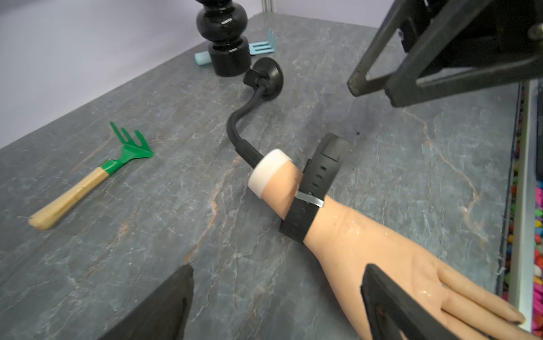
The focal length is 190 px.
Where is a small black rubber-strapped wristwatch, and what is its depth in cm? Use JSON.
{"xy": [323, 165], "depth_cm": 14.3}
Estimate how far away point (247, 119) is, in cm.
33.9
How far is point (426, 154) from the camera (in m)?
0.26
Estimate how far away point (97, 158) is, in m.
0.32
